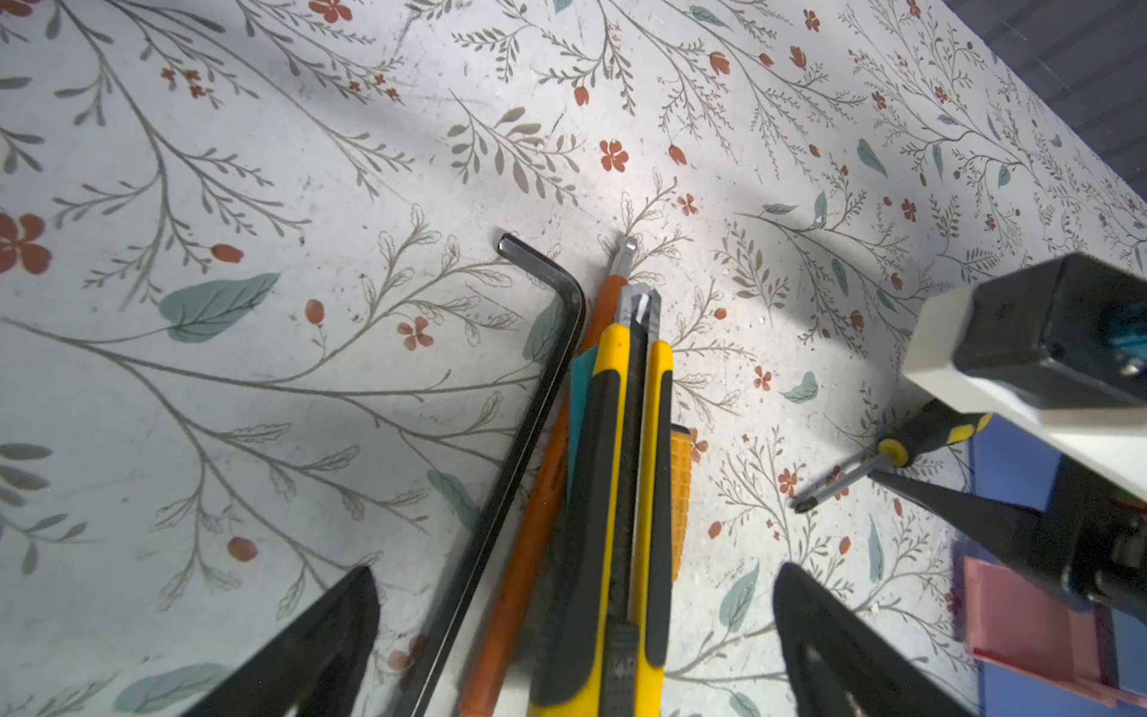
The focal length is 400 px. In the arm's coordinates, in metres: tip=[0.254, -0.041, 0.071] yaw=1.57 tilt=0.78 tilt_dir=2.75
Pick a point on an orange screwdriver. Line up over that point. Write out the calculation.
Orange screwdriver: at (523, 566)
Where the gripper would land: (514, 546)
Gap right in the image ≈ 0.004 m
Gap up in the image ≈ -0.006 m
Image right, in the arm's axes = (cos(yaw), sin(yaw)) = (cos(1.57), sin(1.57)) = (0.001, 1.000)
Image up, in the arm's axes = (-sin(yaw), cos(yaw)) = (-1.000, 0.001)
Move = gap right · image right + gap up · image up = 0.004 · (0.001, 1.000) + (-0.006) · (-1.000, 0.001) = (0.006, 0.004) m
Target = tip + move = (0.254, -0.041) + (0.006, 0.004) = (0.260, -0.037) m
Distance to move = √(0.006² + 0.004²) = 0.007 m
Already lined up (within 0.02 m)? 0.007 < 0.02, so yes
